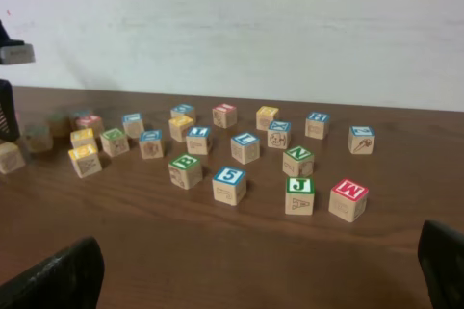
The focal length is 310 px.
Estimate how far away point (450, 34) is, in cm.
50.0
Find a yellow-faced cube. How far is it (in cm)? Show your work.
Pixel: (84, 154)
Opposite edges: (80, 146), (91, 174)
Size in the image = sqrt((91 - 80)**2 + (174 - 146)**2) = 30 px
Actual size ~ 4.1 cm
Depth = focal length * actual size / size in the image = 310 * 4.1 / 30 = 42.4 cm
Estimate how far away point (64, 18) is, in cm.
64.5
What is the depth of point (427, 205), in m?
0.353
